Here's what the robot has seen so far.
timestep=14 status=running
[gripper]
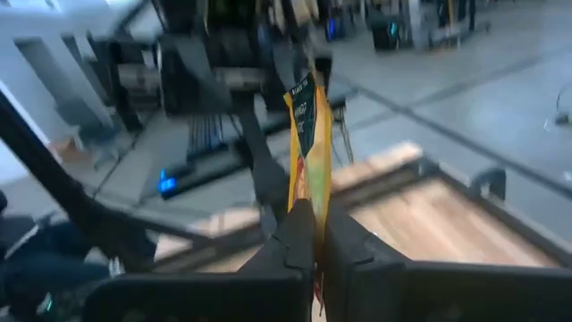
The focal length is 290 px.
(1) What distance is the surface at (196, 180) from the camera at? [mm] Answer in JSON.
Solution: {"estimate_mm": 915}
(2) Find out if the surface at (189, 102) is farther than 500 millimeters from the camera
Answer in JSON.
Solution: {"estimate": false}
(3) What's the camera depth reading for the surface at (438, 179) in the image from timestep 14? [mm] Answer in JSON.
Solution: {"estimate_mm": 668}
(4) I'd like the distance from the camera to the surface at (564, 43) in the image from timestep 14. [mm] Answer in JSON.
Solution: {"estimate_mm": 3059}
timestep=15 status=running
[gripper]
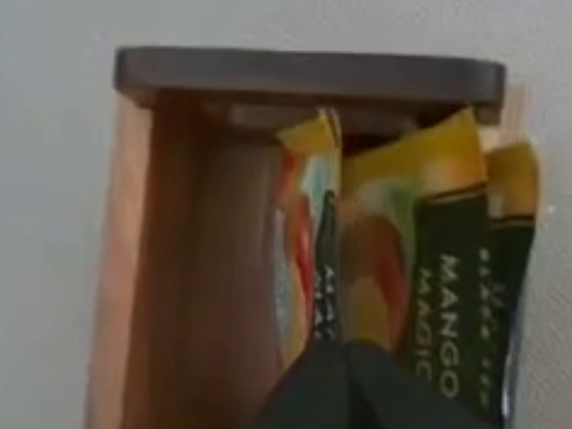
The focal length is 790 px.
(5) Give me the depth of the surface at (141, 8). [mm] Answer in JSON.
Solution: {"estimate_mm": 211}
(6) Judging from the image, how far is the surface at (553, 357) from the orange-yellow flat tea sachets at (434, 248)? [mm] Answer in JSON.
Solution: {"estimate_mm": 73}
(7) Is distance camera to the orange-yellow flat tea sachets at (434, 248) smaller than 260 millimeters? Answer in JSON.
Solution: {"estimate": true}
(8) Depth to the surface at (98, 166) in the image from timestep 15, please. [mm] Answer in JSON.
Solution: {"estimate_mm": 209}
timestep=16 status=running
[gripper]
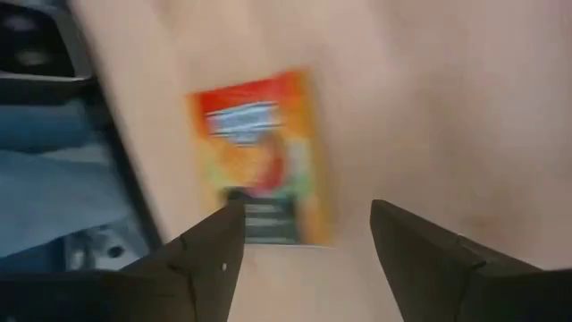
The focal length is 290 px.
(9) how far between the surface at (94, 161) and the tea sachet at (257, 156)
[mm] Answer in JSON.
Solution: {"estimate_mm": 116}
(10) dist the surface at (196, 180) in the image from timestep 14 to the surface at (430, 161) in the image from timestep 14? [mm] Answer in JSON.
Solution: {"estimate_mm": 669}
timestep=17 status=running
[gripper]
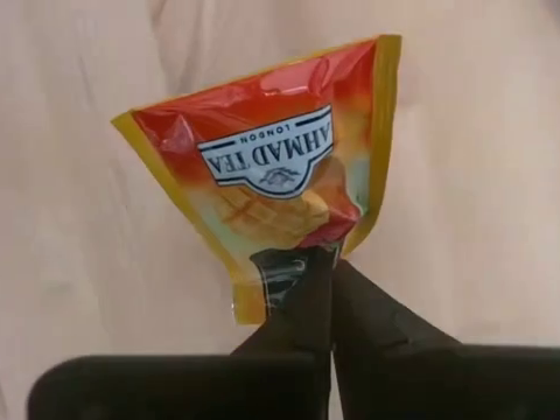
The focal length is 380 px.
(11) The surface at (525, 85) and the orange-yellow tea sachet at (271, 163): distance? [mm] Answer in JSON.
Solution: {"estimate_mm": 116}
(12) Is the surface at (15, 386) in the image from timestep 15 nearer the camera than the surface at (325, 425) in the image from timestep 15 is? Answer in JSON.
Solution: {"estimate": false}
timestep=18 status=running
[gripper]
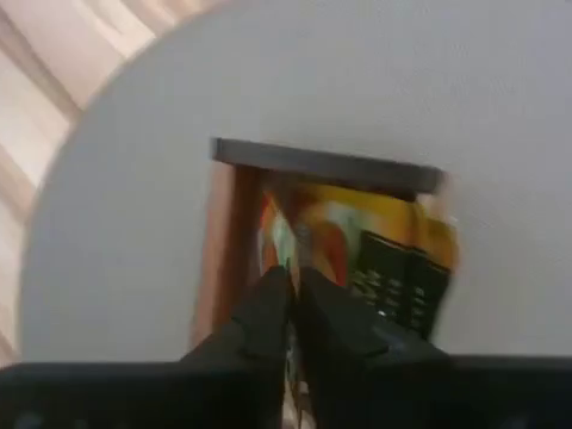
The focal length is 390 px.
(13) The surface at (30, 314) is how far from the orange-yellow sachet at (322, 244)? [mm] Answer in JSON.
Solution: {"estimate_mm": 199}
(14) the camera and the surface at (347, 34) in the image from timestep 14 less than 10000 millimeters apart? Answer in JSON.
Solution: {"estimate": true}
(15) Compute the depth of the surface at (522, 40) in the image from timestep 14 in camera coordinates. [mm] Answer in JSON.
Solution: {"estimate_mm": 3464}
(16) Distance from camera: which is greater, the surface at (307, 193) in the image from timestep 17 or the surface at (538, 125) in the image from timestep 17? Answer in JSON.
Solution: {"estimate": "surface at (538, 125) in the image from timestep 17"}
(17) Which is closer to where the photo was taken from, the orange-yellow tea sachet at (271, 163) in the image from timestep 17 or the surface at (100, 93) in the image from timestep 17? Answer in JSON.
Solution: {"estimate": "orange-yellow tea sachet at (271, 163) in the image from timestep 17"}
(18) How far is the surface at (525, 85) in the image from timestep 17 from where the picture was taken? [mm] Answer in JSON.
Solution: {"estimate_mm": 140}
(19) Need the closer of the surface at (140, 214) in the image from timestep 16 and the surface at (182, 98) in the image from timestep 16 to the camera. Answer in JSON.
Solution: {"estimate": "surface at (182, 98) in the image from timestep 16"}
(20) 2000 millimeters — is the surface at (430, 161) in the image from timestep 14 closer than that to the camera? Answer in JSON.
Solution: {"estimate": true}
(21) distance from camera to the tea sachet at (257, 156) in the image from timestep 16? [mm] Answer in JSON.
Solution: {"estimate_mm": 129}
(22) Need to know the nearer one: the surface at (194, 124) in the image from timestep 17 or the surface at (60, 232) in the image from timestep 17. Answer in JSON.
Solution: {"estimate": "surface at (194, 124) in the image from timestep 17"}
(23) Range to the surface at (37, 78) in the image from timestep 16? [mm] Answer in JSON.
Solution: {"estimate_mm": 141}
